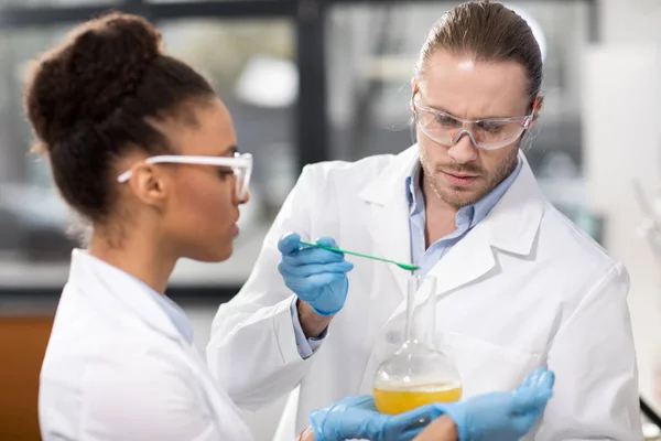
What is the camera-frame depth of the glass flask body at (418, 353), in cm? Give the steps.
Edges: (412, 272), (441, 402)
Physical span across the line of sight ≈ 12.8 cm
Span in pixels = √((441 − 412)² + (402 − 272)²) = 133 px
Focal length ≈ 1480 px
Depth = focal length × physical span / span in pixels = 1480 × 12.8 / 133 = 142.4 cm
